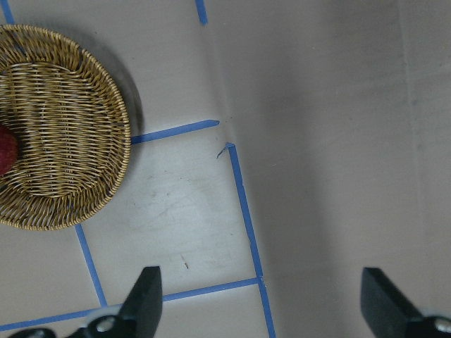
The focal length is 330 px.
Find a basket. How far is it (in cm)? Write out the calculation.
Pixel: (63, 126)
Edge pixels: (65, 36), (65, 227)
Span in the image = 227 - 36 = 191 px
Actual span: about 22.9 cm
Depth = focal length * actual span / span in the image = 330 * 22.9 / 191 = 39.6 cm
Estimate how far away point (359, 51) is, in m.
0.40
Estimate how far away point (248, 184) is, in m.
0.44
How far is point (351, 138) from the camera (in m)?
0.43
